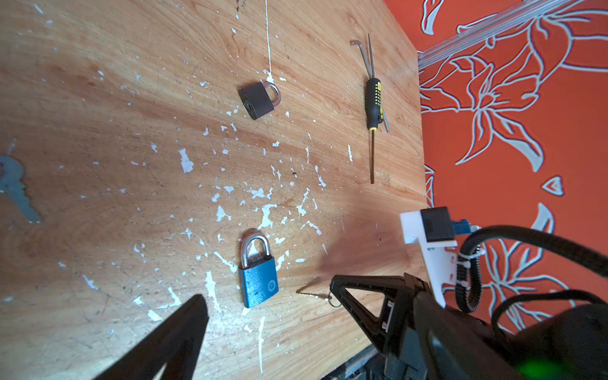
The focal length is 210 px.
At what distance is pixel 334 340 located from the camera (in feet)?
0.968

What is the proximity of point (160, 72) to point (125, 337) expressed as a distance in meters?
0.194

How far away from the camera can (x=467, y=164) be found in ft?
2.059

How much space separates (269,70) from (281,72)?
0.021 metres

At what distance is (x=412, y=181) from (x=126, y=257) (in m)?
0.568

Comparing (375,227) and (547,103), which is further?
(547,103)

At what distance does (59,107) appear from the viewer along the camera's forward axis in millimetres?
141

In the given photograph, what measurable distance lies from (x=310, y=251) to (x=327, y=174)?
0.108 m

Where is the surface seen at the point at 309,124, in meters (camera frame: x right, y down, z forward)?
(0.000, -0.078, 0.306)

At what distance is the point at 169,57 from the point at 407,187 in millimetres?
514

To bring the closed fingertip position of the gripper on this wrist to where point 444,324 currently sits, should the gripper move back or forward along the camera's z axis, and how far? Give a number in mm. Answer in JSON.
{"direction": "back", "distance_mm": 19}

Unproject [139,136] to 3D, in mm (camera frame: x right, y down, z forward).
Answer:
(-135, -34, 168)

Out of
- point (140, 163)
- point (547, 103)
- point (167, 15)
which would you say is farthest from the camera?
point (547, 103)

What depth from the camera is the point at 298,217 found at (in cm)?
27.4

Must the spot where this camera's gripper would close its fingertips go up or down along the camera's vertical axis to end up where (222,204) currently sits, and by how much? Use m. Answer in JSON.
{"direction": "up", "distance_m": 0.031}

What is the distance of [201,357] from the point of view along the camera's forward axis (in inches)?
7.16

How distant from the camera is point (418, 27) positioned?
2.098ft

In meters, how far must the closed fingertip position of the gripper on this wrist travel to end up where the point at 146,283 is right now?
0.142

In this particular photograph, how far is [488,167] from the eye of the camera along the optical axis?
59.0cm

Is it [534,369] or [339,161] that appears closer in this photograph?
[534,369]

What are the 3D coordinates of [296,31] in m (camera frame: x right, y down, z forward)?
(-0.018, -0.205, 0.308)

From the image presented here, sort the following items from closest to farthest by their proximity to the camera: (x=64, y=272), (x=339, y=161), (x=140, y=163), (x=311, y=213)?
(x=64, y=272), (x=140, y=163), (x=311, y=213), (x=339, y=161)

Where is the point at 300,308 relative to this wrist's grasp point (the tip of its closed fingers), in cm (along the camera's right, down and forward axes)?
(-1.0, 9.3, 16.7)

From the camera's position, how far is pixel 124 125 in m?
0.163

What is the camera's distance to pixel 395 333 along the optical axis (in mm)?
204

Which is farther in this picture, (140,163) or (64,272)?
(140,163)

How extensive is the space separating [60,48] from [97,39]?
0.074ft
